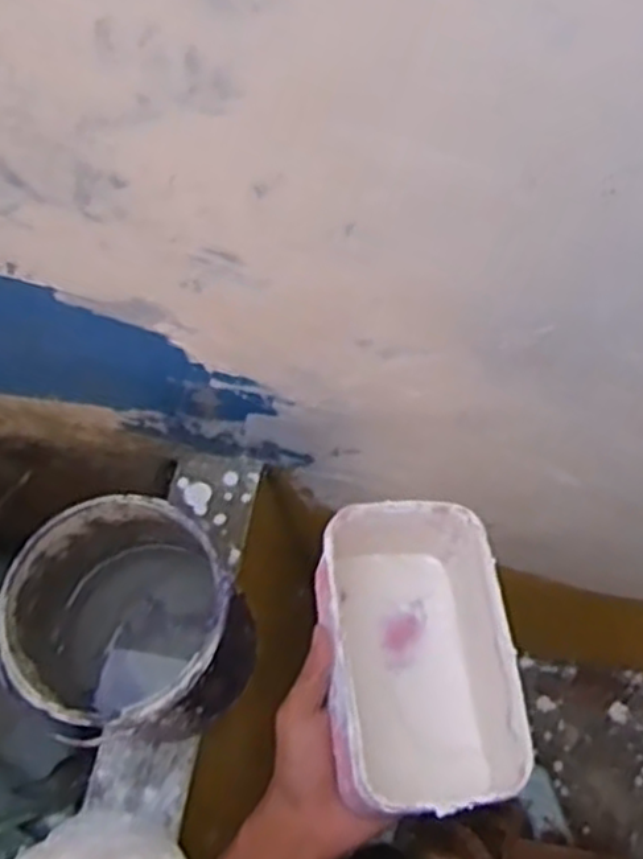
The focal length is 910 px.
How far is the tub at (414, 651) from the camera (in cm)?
58.8
